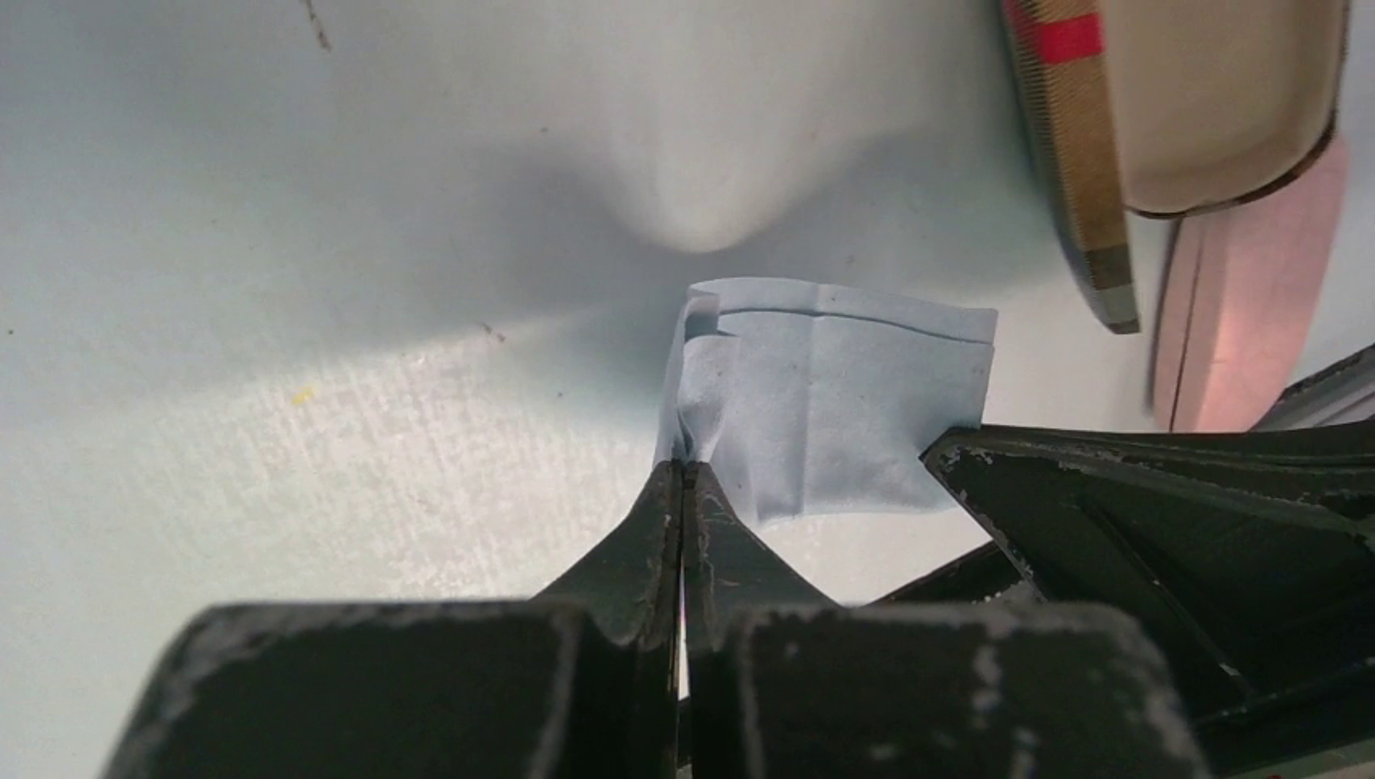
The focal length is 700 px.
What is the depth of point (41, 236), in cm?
11.8
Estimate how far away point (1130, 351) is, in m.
0.317
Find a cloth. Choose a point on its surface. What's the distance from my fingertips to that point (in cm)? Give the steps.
Where the fingertips would meet: pixel (683, 475), depth: about 14.9 cm
Cloth: pixel (822, 377), depth: about 16.6 cm
Forward = object depth - fingertip depth = 16.6 - 14.9 = 1.7 cm
Right of the fingertips: about 3.3 cm
Down from the fingertips: about -2.1 cm
Straight-line distance = sqrt(forward^2 + right^2 + down^2) = sqrt(1.7^2 + 3.3^2 + (-2.1)^2) = 4.3 cm
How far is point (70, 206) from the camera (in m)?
0.118
